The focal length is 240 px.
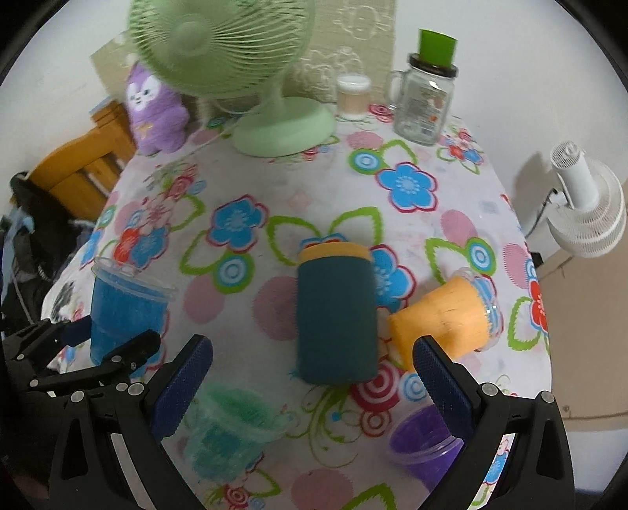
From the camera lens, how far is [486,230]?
0.25 meters

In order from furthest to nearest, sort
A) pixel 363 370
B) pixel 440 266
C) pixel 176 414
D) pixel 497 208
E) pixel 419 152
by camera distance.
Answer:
pixel 419 152 → pixel 497 208 → pixel 440 266 → pixel 363 370 → pixel 176 414

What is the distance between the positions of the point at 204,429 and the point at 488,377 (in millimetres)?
261

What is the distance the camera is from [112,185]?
1.639 ft

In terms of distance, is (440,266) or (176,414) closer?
(176,414)

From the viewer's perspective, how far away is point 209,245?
267mm

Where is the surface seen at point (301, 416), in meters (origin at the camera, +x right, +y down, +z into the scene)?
(-0.010, 0.132, 0.186)

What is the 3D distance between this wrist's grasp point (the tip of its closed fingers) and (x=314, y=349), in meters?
0.04

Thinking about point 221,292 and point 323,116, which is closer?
point 221,292

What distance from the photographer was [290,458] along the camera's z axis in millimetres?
168

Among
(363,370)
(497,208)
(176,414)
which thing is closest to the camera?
(176,414)

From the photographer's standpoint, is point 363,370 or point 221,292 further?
point 221,292

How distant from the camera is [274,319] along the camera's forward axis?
226mm

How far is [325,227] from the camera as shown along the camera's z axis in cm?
26.4

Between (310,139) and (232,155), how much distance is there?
0.12 m

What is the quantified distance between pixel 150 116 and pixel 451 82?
0.48 meters

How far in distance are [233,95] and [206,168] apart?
0.14 meters

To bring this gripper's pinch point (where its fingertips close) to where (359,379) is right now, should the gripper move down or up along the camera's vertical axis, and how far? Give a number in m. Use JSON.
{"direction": "down", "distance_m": 0.042}

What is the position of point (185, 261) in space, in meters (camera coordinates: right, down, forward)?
(-0.152, -0.007, 0.261)

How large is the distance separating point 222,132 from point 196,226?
219mm

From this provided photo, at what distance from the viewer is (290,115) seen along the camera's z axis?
33.4 cm

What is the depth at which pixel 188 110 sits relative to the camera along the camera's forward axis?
0.38 meters

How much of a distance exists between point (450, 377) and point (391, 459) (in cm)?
16.0

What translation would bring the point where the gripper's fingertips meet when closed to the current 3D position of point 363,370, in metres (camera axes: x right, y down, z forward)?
(0.035, 0.035, 0.028)

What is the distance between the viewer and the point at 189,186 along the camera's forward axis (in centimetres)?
31.6

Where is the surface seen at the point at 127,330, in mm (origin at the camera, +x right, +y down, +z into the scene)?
(-127, 43, 127)

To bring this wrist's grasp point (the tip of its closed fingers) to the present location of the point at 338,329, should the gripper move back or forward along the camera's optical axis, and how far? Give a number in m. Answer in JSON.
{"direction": "forward", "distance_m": 0.038}
